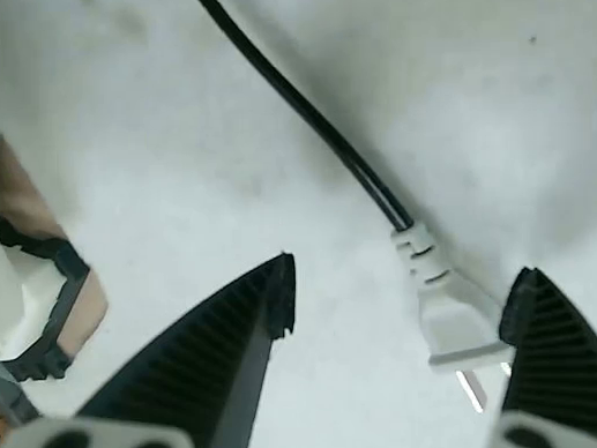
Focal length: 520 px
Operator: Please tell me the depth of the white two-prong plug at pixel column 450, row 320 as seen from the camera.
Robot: 145 mm
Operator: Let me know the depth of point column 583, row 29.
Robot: 104 mm
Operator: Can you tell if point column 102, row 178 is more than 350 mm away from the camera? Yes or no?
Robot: no
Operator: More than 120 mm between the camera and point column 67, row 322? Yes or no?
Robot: yes
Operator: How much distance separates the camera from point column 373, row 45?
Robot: 118 mm
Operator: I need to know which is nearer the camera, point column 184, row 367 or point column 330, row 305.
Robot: point column 184, row 367
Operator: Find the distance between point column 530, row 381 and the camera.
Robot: 90 mm
